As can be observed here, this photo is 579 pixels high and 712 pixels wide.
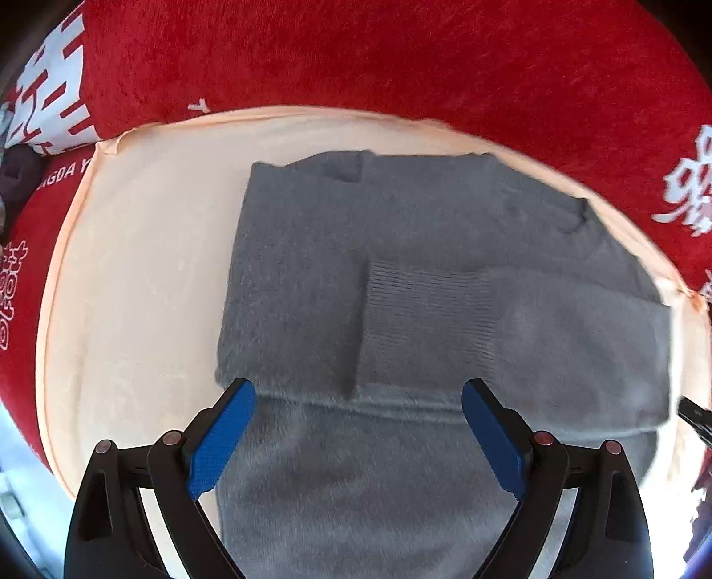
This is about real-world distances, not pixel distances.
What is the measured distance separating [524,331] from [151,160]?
387 millimetres

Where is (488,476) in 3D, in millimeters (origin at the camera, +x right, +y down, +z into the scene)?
(80, 106, 127)

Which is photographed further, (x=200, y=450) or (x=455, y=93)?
(x=455, y=93)

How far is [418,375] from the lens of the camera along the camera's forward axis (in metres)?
0.14

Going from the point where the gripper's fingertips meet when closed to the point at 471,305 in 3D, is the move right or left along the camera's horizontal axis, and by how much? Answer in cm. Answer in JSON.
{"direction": "right", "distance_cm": 7.2}

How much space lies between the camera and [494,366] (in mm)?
150

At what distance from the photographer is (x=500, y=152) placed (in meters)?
0.20

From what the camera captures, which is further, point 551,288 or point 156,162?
point 156,162

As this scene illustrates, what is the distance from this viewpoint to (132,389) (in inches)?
5.61

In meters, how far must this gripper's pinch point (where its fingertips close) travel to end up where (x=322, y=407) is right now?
0.03

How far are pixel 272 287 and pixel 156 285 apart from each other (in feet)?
0.34

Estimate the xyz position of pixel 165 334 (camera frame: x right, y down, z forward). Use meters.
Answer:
(-0.132, 0.023, 0.155)

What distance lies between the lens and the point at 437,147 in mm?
209

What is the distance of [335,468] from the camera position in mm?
128

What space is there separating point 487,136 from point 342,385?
0.24m

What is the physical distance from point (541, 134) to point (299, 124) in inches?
8.70

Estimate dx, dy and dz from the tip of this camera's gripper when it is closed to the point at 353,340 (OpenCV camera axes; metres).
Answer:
(-0.002, -0.013, 0.017)

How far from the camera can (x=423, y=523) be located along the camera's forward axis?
11.8cm

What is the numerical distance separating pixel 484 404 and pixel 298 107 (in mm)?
279

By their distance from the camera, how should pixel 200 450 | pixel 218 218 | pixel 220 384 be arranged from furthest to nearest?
pixel 218 218 → pixel 220 384 → pixel 200 450

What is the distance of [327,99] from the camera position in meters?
0.20

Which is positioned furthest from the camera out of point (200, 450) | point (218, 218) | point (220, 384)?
point (218, 218)

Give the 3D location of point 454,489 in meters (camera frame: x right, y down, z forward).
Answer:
(0.057, 0.110, 0.125)

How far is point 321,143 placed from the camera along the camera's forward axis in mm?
208

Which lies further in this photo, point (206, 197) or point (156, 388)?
point (206, 197)

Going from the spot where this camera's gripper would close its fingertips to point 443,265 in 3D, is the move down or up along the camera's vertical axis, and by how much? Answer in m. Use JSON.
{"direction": "up", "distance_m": 0.058}

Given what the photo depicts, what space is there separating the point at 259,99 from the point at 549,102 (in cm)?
25.6
